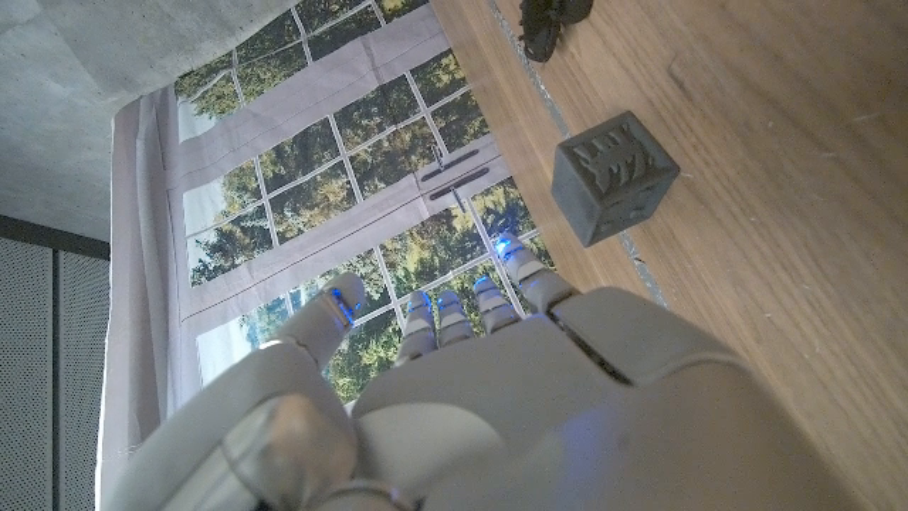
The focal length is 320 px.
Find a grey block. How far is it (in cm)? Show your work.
Location: (616, 169)
Opposite edges: (591, 129), (635, 223)
Apparent span = sqrt((635 - 591)**2 + (223 - 129)**2) = 104 px
Real span ~ 6.9 cm
Depth = focal length * real span / apparent span = 320 * 6.9 / 104 = 21.2 cm
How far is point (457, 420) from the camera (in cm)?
5.9
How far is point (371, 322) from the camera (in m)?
0.570
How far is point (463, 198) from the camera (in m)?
0.603
